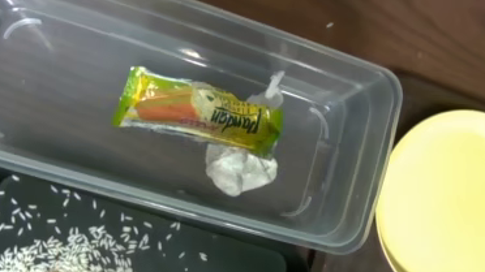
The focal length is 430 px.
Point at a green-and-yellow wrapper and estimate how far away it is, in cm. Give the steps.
Location: (167, 106)
Edge pixels: (122, 95), (281, 128)
Size in the image = √((281 − 122)² + (128 − 95)²) = 162 px
Actual size ≈ 13.2 cm
Distance = focal length × actual size ÷ size in the image = 430 × 13.2 ÷ 162 = 35.0 cm
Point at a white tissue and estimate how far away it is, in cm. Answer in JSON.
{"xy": [240, 172], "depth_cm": 34.4}
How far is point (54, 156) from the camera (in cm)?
35.0
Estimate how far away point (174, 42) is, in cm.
36.7
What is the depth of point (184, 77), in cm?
37.0
